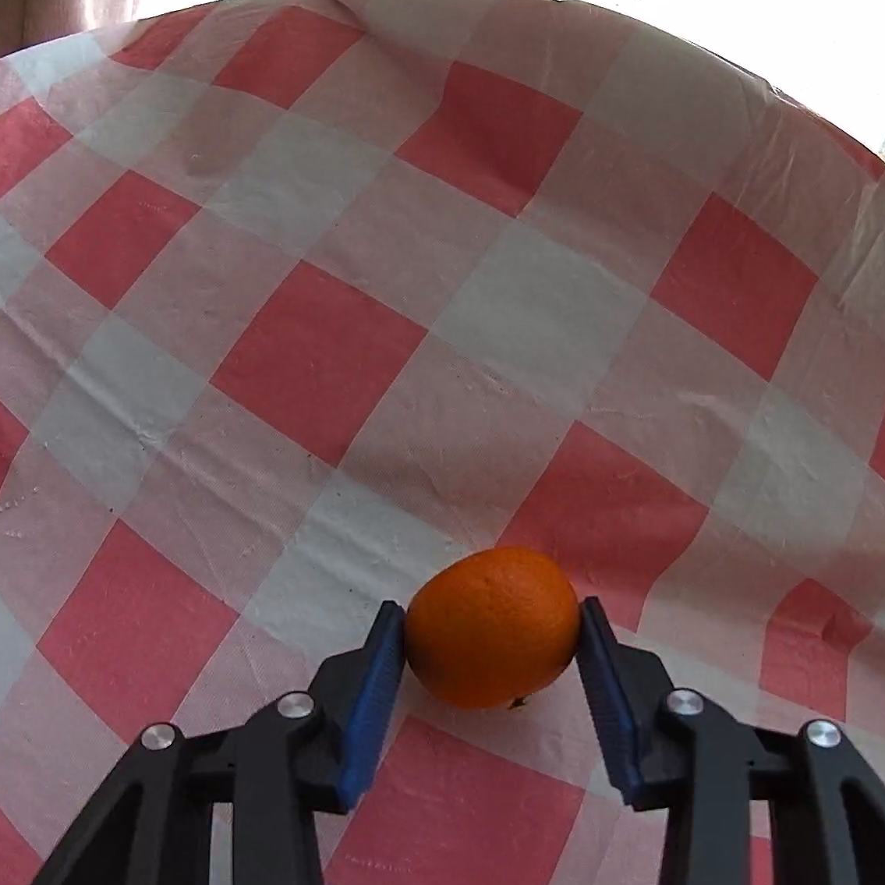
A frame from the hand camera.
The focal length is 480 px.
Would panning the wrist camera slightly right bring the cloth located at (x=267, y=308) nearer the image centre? no
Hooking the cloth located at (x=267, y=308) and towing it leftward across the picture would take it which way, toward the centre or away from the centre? away from the centre
